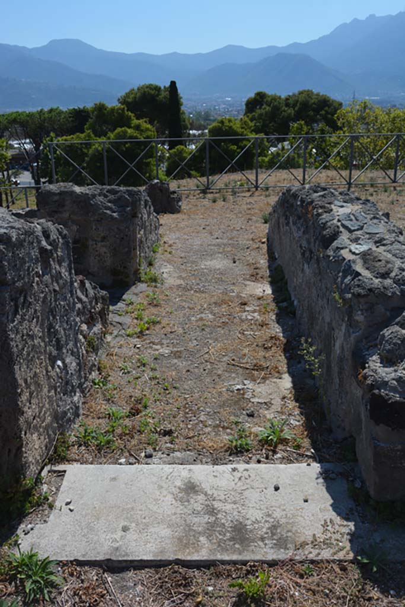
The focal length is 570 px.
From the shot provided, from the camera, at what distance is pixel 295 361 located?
537 centimetres

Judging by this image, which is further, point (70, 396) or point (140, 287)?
point (140, 287)

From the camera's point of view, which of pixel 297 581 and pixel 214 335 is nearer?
pixel 297 581

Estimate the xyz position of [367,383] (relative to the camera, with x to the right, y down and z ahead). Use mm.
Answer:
(926, 450, 3166)

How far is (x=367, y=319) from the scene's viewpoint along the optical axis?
3619mm

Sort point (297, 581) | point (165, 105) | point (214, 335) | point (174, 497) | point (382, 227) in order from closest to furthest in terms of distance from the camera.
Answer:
point (297, 581)
point (174, 497)
point (382, 227)
point (214, 335)
point (165, 105)

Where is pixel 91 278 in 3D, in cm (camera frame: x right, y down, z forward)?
(-149, -33, 759)

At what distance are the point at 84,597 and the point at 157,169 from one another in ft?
44.0

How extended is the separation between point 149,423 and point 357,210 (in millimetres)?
3000

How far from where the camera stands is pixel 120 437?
4066mm

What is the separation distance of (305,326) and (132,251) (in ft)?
9.60

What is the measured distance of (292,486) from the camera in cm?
342

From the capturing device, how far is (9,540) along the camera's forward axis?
9.82 feet

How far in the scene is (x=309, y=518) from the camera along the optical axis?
314 cm

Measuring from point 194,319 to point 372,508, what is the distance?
12.1ft

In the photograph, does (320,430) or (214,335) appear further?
(214,335)

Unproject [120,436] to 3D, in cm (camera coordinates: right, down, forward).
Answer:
(-59, 96, 407)

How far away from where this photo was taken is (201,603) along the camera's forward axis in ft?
8.82

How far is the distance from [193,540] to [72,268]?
2.48 m

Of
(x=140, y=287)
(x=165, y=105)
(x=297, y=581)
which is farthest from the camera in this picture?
(x=165, y=105)

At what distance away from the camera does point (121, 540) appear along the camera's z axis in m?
3.00

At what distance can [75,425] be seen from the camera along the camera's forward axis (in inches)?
164

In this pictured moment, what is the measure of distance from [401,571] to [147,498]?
55.8 inches
